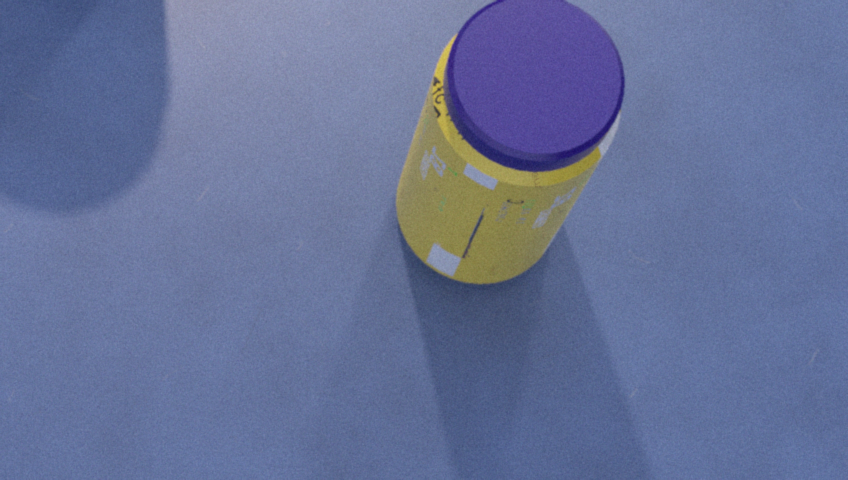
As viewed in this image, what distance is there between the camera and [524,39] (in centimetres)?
66.0

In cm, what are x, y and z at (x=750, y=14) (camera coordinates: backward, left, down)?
(-83.8, -14.3, -9.8)

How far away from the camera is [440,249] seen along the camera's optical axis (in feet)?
2.47

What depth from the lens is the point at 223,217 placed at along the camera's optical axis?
0.78 meters

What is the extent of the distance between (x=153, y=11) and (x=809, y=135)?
0.28 m

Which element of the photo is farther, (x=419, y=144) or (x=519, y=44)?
(x=419, y=144)

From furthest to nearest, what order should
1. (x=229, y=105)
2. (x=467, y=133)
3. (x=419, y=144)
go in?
(x=229, y=105)
(x=419, y=144)
(x=467, y=133)

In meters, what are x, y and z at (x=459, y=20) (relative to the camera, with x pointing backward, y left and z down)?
(-0.820, -0.015, -0.094)

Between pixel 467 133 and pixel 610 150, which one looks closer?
pixel 467 133

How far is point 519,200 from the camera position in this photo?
26.77 inches

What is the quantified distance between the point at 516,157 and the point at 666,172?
0.578 ft

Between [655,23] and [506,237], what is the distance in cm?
16.0

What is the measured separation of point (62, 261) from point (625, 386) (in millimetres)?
232

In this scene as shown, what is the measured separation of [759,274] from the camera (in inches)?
31.54

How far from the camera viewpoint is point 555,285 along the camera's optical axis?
2.587ft

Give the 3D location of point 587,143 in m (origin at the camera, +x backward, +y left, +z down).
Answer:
(-0.652, -0.056, -0.033)

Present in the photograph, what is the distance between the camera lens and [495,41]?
65.9cm

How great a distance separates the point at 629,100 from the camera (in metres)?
0.82

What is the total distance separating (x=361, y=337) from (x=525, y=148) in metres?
0.15

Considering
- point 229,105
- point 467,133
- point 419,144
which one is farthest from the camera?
point 229,105

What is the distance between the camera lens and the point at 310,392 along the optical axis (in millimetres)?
762

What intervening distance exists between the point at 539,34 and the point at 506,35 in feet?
0.04
